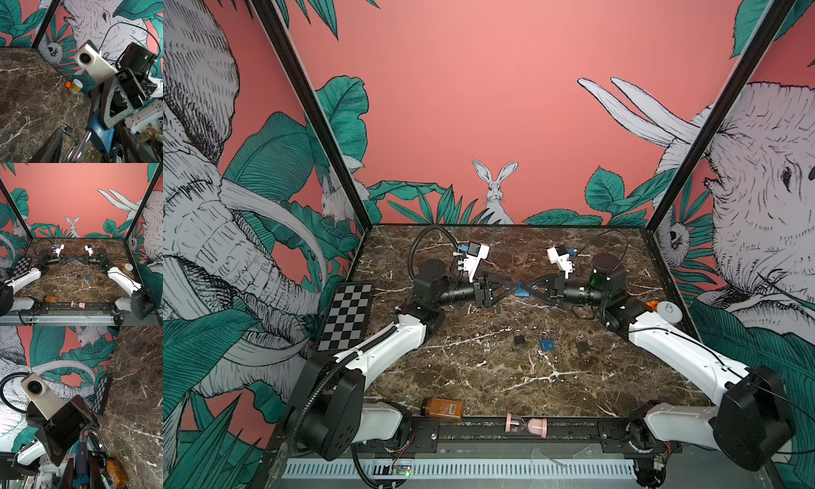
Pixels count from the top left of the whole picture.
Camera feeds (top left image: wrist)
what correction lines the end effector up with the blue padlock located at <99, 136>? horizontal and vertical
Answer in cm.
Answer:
right: 1.0 cm and down: 1.0 cm
